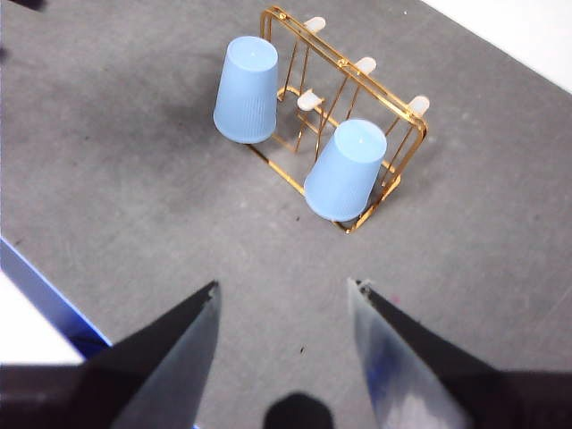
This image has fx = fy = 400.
Lateral offset, tool tip to the blue cup located at x=245, y=109? [millimetres] Answer: left: 54
In this picture, how far from the camera is the blue cup located at x=245, y=109? [millimetres] Number only. Answer: 465
up or down in the picture so the gripper points at the blue cup located at x=245, y=109 Answer: up
